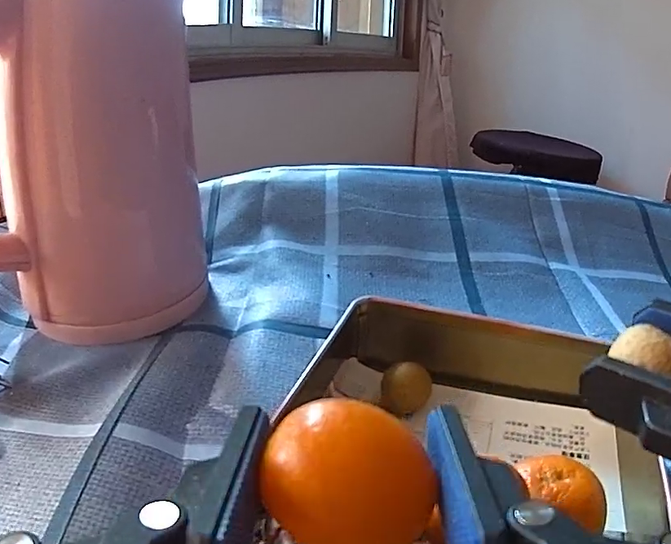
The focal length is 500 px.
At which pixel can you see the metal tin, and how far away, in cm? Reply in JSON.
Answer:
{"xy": [468, 335], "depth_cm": 24.7}

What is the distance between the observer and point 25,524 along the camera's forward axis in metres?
0.157

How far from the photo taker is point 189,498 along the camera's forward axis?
8.3 cm

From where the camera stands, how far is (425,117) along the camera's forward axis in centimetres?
236.1

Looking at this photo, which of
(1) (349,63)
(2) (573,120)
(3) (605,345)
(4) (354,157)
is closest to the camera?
(3) (605,345)

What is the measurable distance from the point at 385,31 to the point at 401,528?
7.767 ft

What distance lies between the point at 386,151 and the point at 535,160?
2.198ft

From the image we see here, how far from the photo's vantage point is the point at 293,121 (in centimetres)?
160.4

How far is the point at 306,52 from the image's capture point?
1580mm

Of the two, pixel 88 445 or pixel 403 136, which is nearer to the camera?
pixel 88 445

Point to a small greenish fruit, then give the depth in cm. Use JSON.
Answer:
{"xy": [407, 388], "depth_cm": 23.4}

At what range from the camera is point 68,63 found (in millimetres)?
227

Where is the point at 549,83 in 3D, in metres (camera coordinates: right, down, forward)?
(1.070, -0.962, 2.225)

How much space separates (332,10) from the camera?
1687mm

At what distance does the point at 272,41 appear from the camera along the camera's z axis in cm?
148.9

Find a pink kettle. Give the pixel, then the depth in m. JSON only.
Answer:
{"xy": [68, 152], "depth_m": 0.248}

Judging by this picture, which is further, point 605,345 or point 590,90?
point 590,90

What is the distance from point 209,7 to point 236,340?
131.1 cm

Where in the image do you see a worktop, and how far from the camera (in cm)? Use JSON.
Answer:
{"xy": [443, 242], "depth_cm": 39.5}

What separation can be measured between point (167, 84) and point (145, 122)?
29mm

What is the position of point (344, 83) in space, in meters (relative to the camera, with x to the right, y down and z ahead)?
(0.031, -0.717, 1.804)
